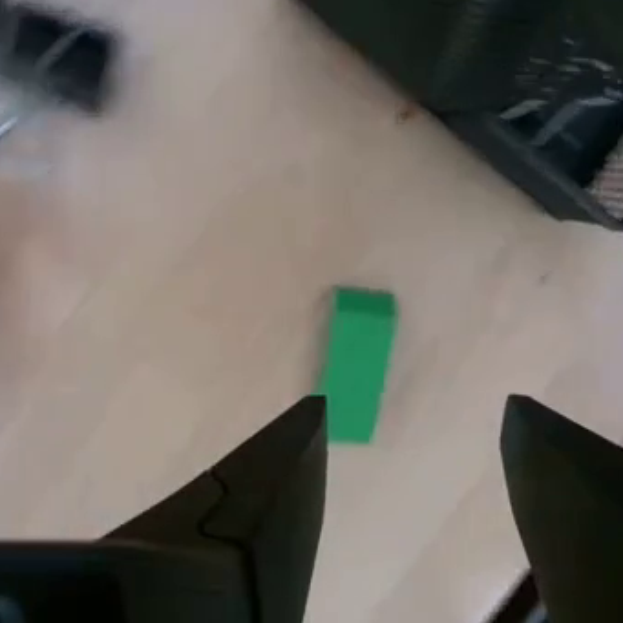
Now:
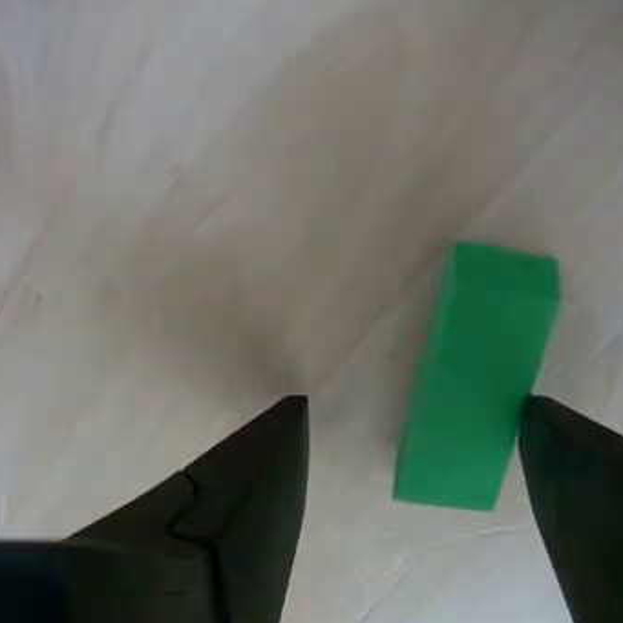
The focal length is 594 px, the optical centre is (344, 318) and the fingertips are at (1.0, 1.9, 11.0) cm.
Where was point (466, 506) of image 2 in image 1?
[354, 440]
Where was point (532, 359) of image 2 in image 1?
[386, 348]
